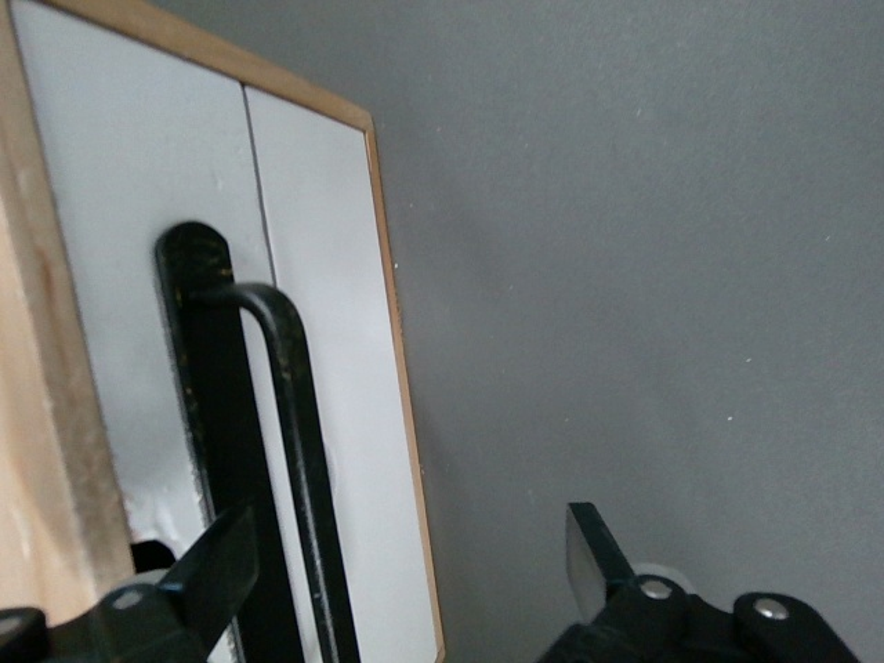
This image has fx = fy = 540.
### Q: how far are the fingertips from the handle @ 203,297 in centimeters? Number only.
9.8

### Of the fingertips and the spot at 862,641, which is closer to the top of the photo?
the fingertips

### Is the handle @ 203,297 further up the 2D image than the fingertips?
yes

